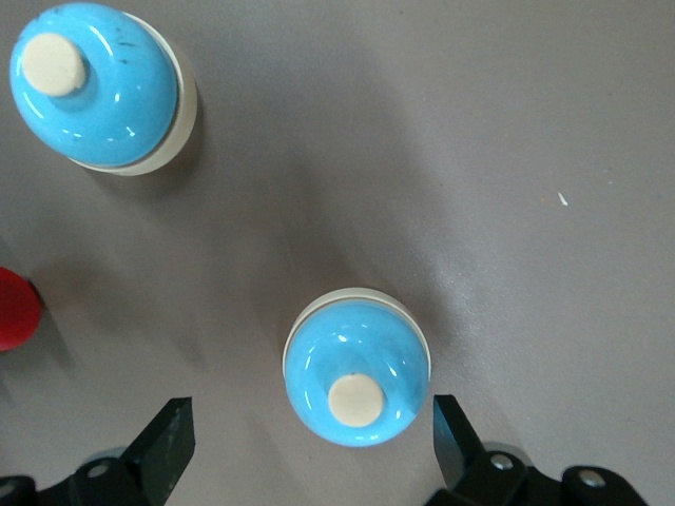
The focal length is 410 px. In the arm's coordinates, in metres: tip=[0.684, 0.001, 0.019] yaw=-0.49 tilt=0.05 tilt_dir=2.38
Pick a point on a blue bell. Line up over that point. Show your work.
Blue bell: at (355, 369)
Where the gripper would land: (313, 403)
Error right in the picture ≈ 0.017 m
Error up in the picture ≈ 0.021 m
Picture right, in the arm's axes = (cos(yaw), sin(yaw)) = (cos(-0.49), sin(-0.49)) = (0.882, -0.471)
Picture up, in the arm's axes = (-sin(yaw), cos(yaw)) = (0.471, 0.882)
Move = error right · picture right + error up · picture up = 0.017 · (0.882, -0.471) + 0.021 · (0.471, 0.882) = (0.025, 0.011) m
Target = tip + move = (0.684, 0.001) + (0.025, 0.011) = (0.709, 0.012) m
Distance to move = √(0.025² + 0.011²) = 0.027 m
Lined up already (within 0.02 m)? 0.027 ≥ 0.02, so no
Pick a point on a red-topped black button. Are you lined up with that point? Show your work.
Red-topped black button: at (13, 309)
Where the gripper would land: (313, 403)
Error right in the picture ≈ -0.128 m
Error up in the picture ≈ 0.037 m
Picture right, in the arm's axes = (cos(yaw), sin(yaw)) = (cos(-0.49), sin(-0.49)) = (0.882, -0.471)
Picture up, in the arm's axes = (-sin(yaw), cos(yaw)) = (0.471, 0.882)
Move = error right · picture right + error up · picture up = -0.128 · (0.882, -0.471) + 0.037 · (0.471, 0.882) = (-0.095, 0.093) m
Target = tip + move = (0.684, 0.001) + (-0.095, 0.093) = (0.589, 0.094) m
Distance to move = √((-0.095)² + 0.093²) = 0.133 m
Lined up (within 0.02 m)? 0.133 ≥ 0.02, so no
